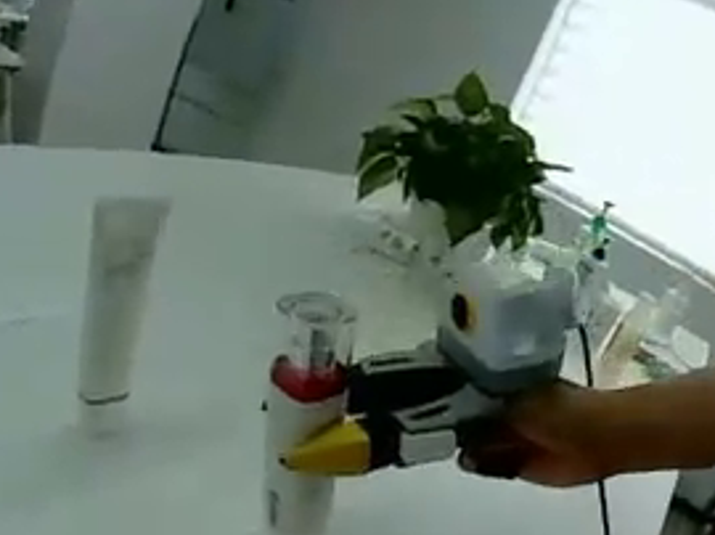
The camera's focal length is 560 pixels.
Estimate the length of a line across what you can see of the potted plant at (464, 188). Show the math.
Physical size ≈ 36.5 cm
Edge pixels: (396, 109), (515, 247)
Size in pixels = √((515 - 396)² + (247 - 109)²) = 182 px
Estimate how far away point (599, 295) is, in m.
1.139
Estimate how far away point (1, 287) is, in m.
0.476
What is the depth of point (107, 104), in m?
2.381
